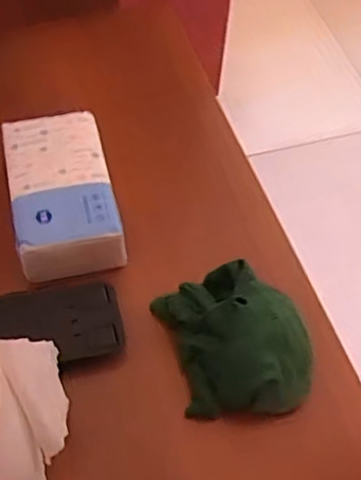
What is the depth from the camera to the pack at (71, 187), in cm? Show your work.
Edges: (46, 116), (77, 276)
Actual span parallel to the image plane ≈ 14.8 cm
Apparent span = √((77 - 46)² + (276 - 116)²) = 163 px
Focal length ≈ 630 px
Depth = focal length × actual span / apparent span = 630 × 14.8 / 163 = 57.2 cm
